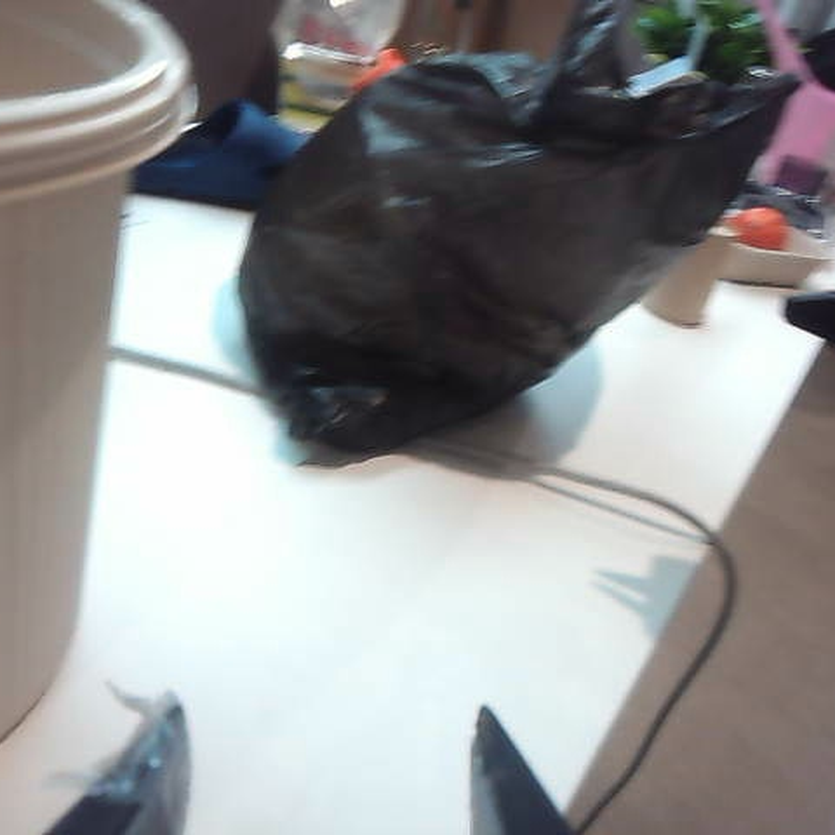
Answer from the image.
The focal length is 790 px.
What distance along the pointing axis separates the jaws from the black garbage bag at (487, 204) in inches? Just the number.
15.5

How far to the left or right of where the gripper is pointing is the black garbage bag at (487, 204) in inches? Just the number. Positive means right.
2.1

